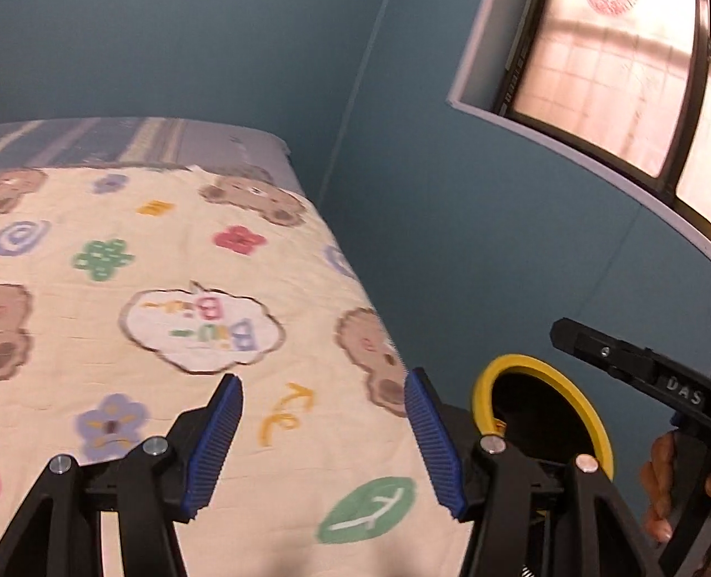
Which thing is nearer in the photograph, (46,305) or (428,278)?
(46,305)

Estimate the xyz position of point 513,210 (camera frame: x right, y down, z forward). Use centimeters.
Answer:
(36.6, -17.8, 71.3)

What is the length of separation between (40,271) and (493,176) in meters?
0.934

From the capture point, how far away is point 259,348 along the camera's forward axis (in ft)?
1.241

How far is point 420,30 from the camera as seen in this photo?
1.036m

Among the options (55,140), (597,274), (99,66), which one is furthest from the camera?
(99,66)

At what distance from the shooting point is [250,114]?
1.447 meters

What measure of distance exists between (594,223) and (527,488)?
64.3cm

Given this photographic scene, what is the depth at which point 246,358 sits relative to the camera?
1.185ft

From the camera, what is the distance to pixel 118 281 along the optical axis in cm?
37.7

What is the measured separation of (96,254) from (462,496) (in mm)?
529

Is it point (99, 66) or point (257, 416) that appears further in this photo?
point (99, 66)

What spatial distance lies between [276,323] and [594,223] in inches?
23.12

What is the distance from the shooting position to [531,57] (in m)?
0.794

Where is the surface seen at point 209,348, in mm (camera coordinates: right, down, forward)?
(-162, 68, 353)

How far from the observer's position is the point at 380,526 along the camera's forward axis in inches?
9.58

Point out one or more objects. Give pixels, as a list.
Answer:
- window (629, 55)

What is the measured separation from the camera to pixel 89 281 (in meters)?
0.355
